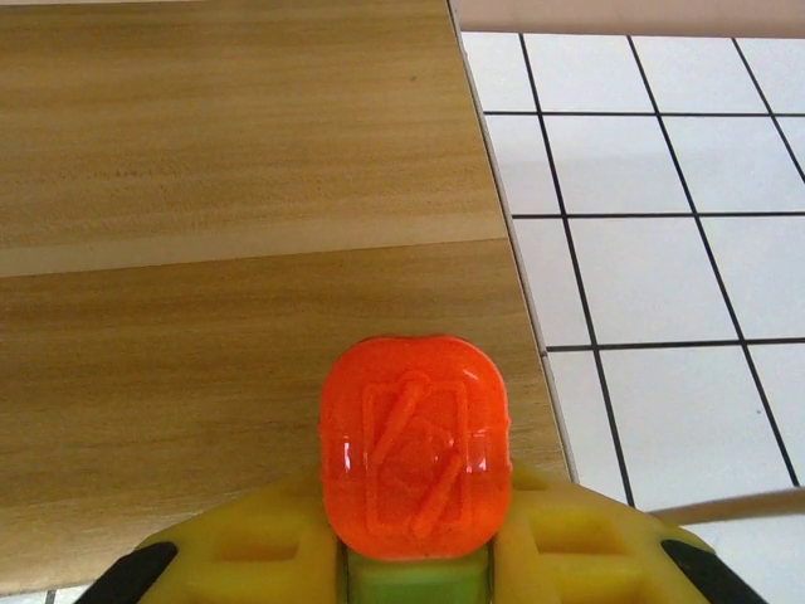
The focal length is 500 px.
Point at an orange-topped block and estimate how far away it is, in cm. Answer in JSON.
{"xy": [416, 447], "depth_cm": 6.6}
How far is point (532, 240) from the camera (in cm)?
34.4
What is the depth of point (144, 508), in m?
0.112
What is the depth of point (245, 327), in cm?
13.3
